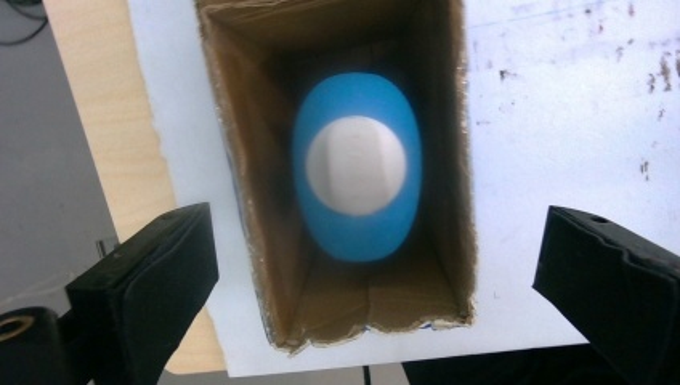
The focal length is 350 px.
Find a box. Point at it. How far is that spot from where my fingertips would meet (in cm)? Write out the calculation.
Where the fingertips would meet: at (369, 215), depth ≈ 11.4 cm
Box: at (334, 300), depth ≈ 19.9 cm
Forward = object depth - fingertip depth = 19.9 - 11.4 = 8.5 cm
Right of the fingertips ≈ -1.3 cm
Down from the fingertips ≈ 5.4 cm
Distance = √(forward² + right² + down²) = √(8.5² + (-1.3)² + 5.4²) = 10.2 cm
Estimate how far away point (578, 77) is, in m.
0.279
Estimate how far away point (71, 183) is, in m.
1.039
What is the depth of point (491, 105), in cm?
28.8
